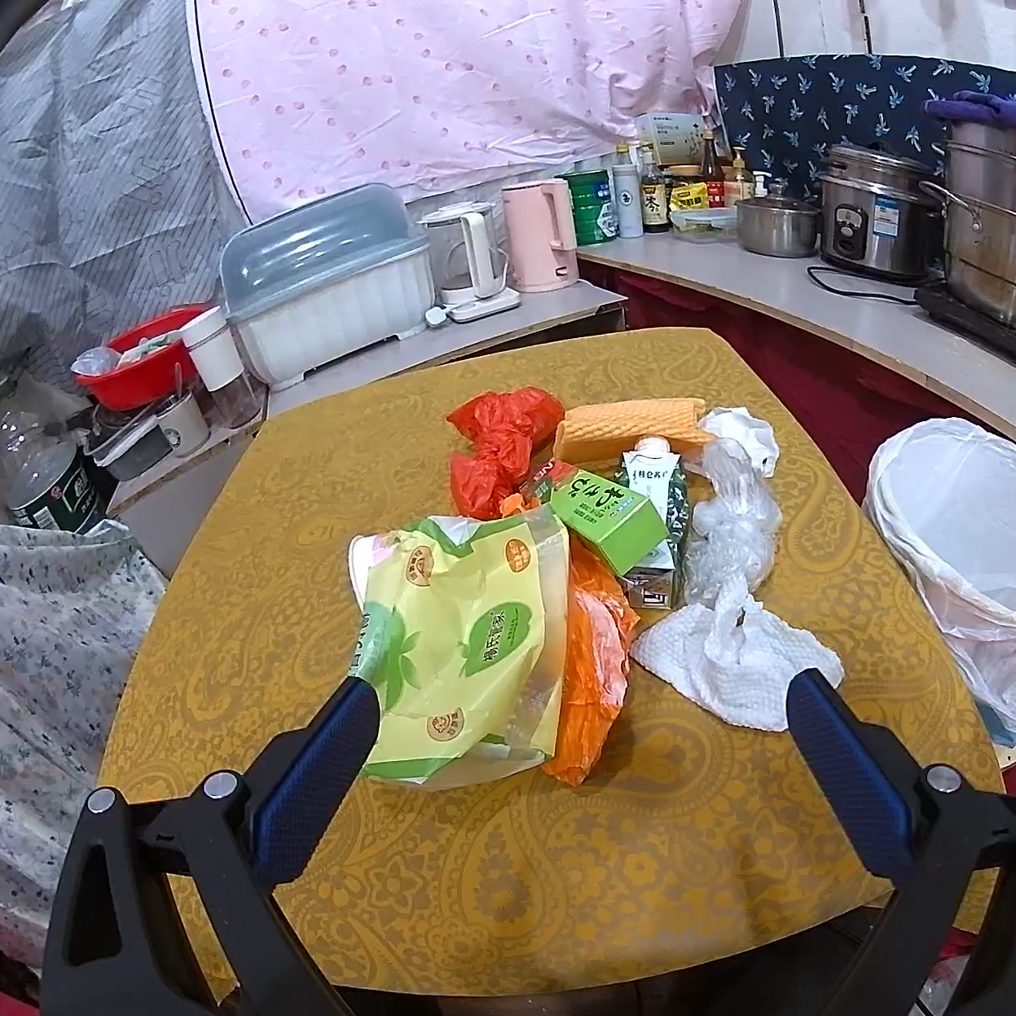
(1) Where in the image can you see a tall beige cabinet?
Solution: Not in frame
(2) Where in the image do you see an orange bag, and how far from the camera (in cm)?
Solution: (590, 677), 23.0 centimeters
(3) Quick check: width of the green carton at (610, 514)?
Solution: 4.0 centimeters
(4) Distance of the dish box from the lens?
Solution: 71.7 centimeters
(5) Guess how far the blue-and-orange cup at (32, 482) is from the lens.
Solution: Not in this picture
